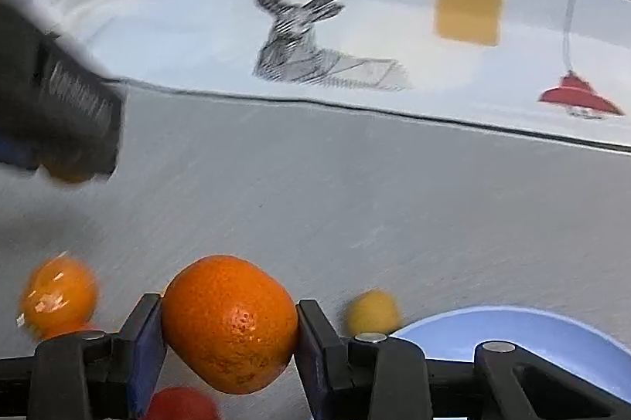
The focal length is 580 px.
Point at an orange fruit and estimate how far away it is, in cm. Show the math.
Pixel: (230, 321)
Endpoints: (177, 276), (283, 368)
Span in the image = sqrt((283 - 177)^2 + (368 - 276)^2) = 140 px
Real span: about 3.2 cm
Distance = focal length * real span / span in the image = 580 * 3.2 / 140 = 13.3 cm
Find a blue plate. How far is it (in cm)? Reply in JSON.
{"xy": [574, 346], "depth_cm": 23.5}
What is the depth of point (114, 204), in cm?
33.6
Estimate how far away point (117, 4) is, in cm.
51.7
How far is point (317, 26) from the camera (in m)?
0.487
